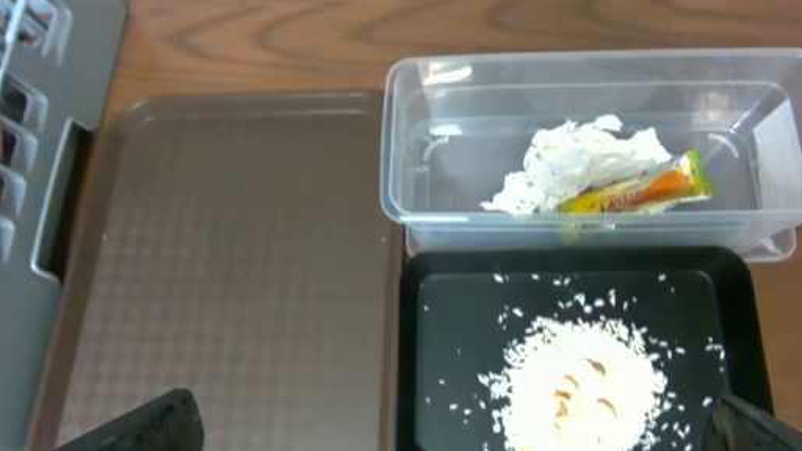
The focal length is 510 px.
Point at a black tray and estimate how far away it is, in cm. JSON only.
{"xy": [694, 304], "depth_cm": 41.4}
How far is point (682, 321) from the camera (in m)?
0.411
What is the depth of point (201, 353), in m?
0.432
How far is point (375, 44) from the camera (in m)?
0.511
